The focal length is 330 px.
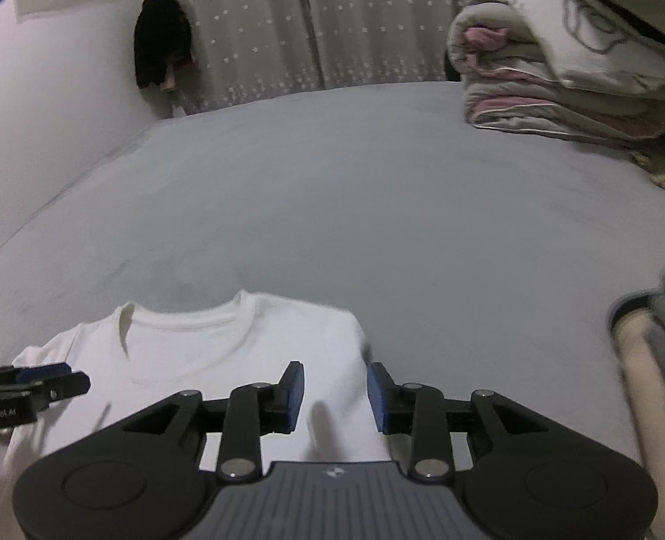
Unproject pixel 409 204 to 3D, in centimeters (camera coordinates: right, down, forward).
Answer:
(8.8, -7.6, 36.8)

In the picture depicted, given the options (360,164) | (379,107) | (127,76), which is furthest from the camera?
(127,76)

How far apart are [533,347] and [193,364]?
0.256 m

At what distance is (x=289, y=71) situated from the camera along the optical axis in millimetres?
2006

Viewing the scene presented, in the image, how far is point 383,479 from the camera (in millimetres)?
52

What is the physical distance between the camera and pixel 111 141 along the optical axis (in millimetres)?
1832

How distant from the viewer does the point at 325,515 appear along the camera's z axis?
42mm

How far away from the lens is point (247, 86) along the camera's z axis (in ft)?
6.981

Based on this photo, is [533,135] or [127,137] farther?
[127,137]

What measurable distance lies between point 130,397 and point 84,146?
7.298 feet

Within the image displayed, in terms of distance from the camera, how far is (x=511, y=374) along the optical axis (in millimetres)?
185

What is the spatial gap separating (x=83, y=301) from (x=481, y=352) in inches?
17.65

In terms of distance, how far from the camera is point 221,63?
2025 mm

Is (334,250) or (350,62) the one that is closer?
(334,250)

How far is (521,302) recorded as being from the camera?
0.230 m

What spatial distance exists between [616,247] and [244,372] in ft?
1.240

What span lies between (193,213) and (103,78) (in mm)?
2237

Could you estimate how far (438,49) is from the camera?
1.684m

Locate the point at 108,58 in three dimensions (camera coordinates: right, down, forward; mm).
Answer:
(-1602, -1570, 1587)

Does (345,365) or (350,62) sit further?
(350,62)

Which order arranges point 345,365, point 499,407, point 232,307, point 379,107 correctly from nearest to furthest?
1. point 499,407
2. point 345,365
3. point 232,307
4. point 379,107

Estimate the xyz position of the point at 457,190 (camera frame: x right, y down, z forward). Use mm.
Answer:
(154, -101, 380)

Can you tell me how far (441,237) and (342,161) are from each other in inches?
10.25
